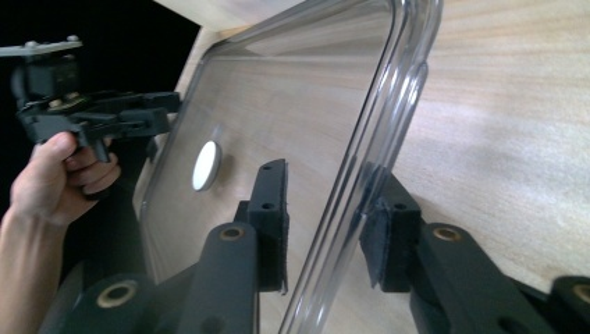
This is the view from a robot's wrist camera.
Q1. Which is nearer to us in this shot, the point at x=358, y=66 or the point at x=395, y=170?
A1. The point at x=395, y=170

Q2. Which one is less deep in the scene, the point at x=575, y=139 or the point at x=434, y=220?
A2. The point at x=575, y=139

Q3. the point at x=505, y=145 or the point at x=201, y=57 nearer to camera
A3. The point at x=505, y=145

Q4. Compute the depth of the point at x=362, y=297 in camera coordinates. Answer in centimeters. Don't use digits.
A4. Eleven centimetres

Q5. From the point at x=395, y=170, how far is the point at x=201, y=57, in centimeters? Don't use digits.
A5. Thirty-two centimetres

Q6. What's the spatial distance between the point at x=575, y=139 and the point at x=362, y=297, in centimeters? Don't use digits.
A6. Eight centimetres

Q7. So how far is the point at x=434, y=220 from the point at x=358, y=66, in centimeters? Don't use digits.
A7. Eight centimetres

